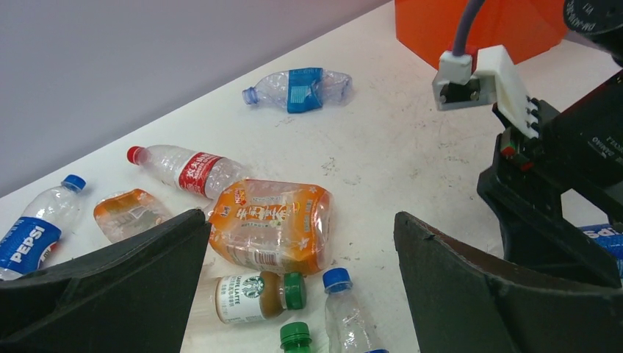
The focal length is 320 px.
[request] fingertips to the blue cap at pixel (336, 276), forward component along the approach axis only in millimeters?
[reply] About 57 mm.
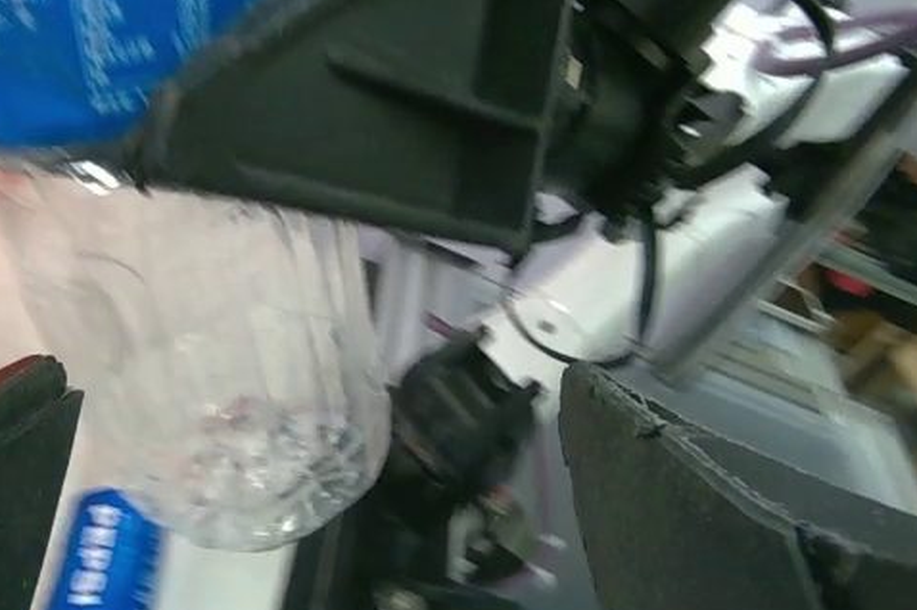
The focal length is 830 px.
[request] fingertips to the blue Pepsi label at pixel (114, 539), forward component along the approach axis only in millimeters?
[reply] About 85 mm.
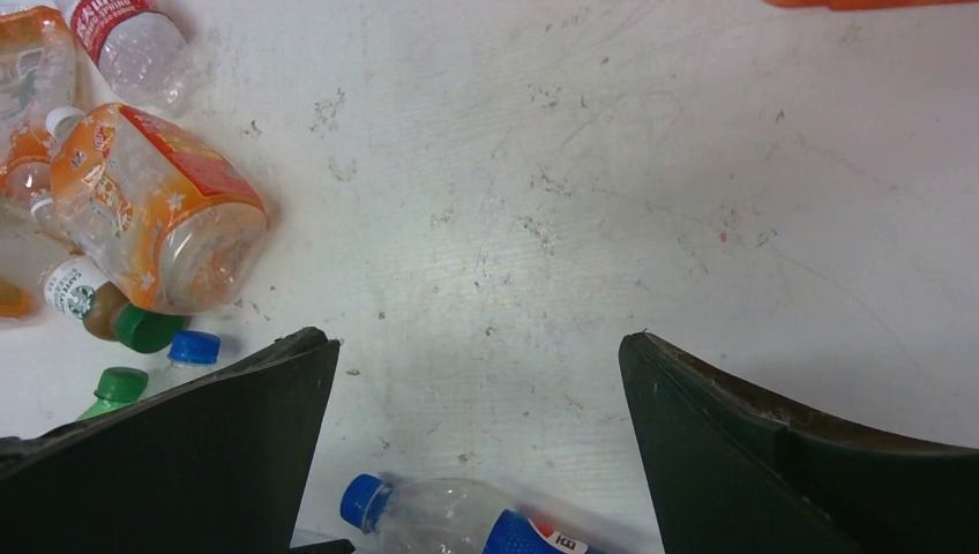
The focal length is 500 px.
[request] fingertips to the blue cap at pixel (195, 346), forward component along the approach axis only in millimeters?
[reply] About 103 mm.
